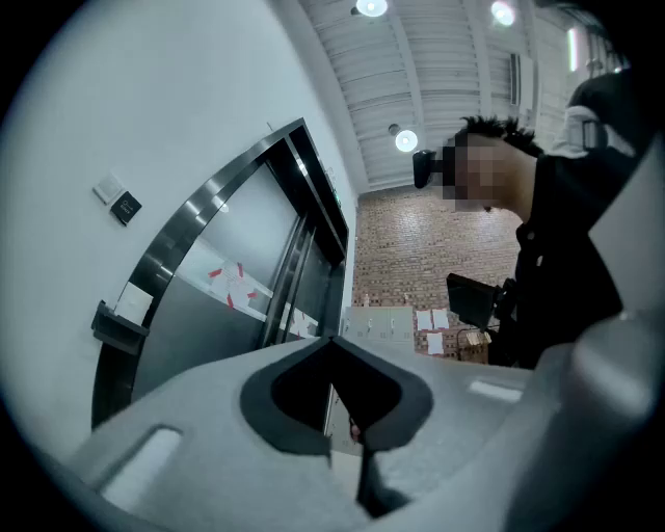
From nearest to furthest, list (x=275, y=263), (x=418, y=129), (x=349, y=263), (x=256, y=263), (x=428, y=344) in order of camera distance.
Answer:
(x=256, y=263), (x=275, y=263), (x=428, y=344), (x=349, y=263), (x=418, y=129)

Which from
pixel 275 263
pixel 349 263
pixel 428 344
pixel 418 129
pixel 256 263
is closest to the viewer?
pixel 256 263

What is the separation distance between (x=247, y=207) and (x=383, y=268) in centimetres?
235.3

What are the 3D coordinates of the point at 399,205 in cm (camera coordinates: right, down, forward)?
(172.8, -153.5, 377.2)

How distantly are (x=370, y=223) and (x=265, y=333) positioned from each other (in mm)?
3323

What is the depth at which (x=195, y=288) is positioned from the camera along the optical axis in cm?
67.6

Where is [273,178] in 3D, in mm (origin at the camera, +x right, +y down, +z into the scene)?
(-594, -860, 1402)

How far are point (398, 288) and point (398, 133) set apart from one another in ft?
12.942

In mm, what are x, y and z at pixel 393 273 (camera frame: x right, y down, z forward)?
(1045, 171, 2624)

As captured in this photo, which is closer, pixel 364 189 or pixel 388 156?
pixel 388 156

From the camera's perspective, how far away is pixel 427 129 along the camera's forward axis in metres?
3.133

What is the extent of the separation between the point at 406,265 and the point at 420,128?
12.933 feet

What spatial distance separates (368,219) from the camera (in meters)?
3.793

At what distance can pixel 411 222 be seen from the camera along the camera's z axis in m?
3.230

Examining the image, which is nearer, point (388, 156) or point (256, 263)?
point (256, 263)

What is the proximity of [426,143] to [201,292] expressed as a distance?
558.6 centimetres

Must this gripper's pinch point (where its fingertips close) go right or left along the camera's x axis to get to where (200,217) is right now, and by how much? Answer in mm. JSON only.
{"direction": "left", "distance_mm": 761}

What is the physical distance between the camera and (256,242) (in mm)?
1141

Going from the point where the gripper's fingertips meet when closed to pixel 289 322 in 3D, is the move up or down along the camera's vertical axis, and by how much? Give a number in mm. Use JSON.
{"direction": "down", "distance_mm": 457}

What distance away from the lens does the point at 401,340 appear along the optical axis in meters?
1.629

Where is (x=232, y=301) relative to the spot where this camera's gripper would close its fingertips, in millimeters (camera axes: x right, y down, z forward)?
(-648, 188, 773)

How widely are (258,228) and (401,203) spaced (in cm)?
380.1

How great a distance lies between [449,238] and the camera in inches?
104.14

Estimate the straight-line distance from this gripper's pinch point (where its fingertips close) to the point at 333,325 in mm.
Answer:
1979

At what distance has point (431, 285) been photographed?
7.349 ft

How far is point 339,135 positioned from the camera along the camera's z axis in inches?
137.01

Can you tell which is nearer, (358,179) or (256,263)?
(256,263)
